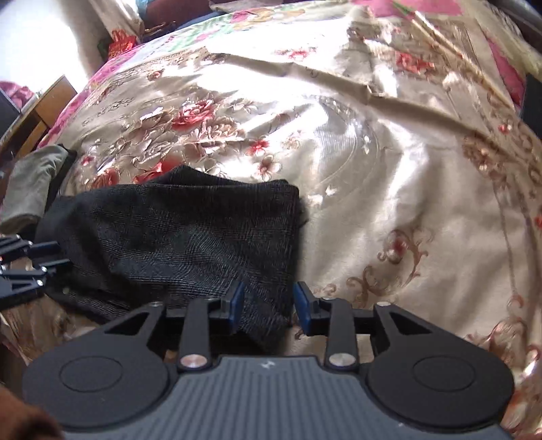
Say how far pixel (152, 323) is from pixel (161, 225).
A. 9.7 centimetres
B. 4.6 centimetres
C. 20.4 centimetres
D. 2.2 centimetres
C

Estimate the distance between the camera and pixel (63, 290).
A. 25.1 centimetres
B. 14.8 centimetres
A

More than 53 centimetres between the camera and pixel (74, 327)?
A. No
B. Yes
A

